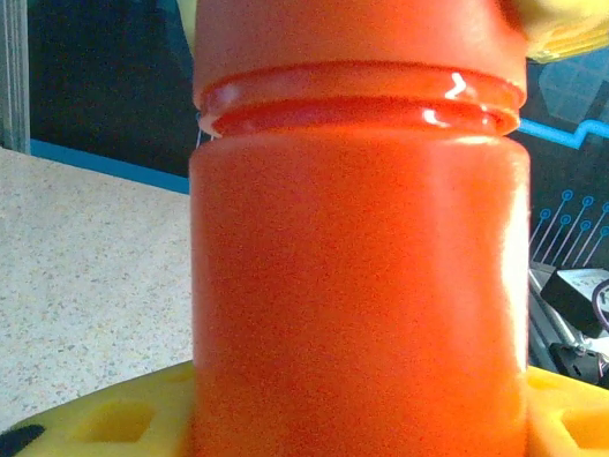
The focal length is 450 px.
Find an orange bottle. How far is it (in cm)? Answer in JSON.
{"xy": [359, 190], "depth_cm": 4.9}
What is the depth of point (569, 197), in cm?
69.3
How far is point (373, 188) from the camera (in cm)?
4.9
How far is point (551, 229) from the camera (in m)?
0.72
